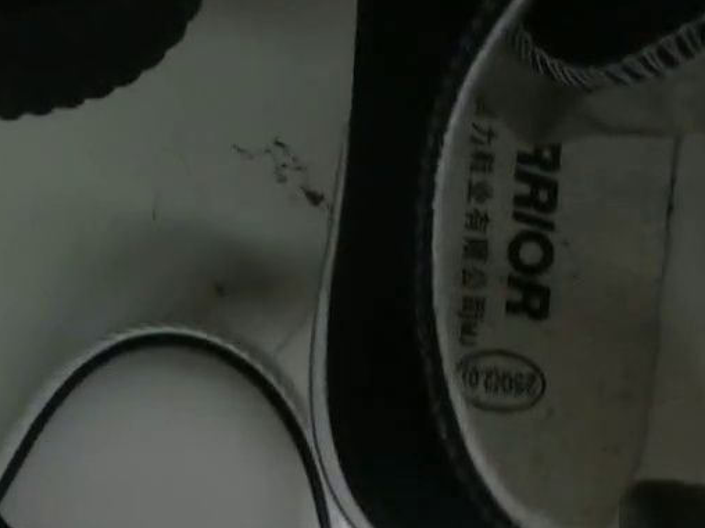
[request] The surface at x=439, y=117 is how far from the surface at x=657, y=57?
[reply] distance from the surface at x=657, y=57 to the surface at x=439, y=117 is roughly 3.4 centimetres
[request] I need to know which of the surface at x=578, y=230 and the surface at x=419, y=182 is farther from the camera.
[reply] Of the surface at x=578, y=230 and the surface at x=419, y=182, the one sitting further away is the surface at x=578, y=230.
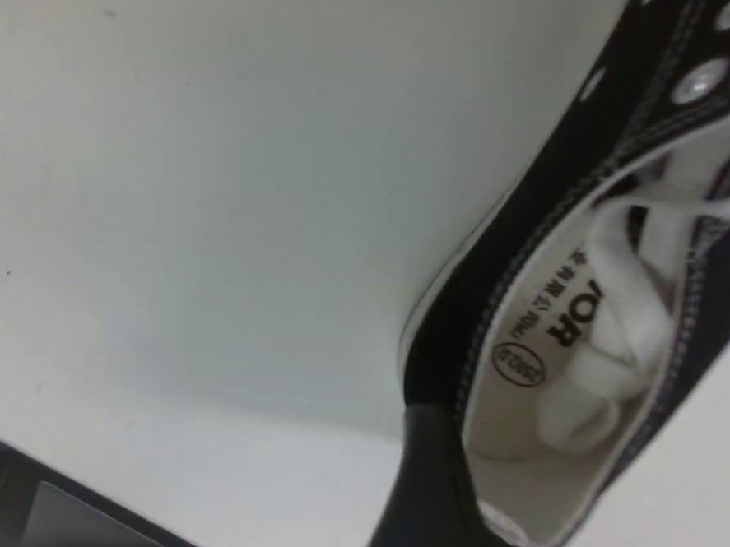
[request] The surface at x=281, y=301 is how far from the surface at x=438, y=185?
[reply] distance from the surface at x=438, y=185 to the surface at x=281, y=301 is roughly 6.2 centimetres
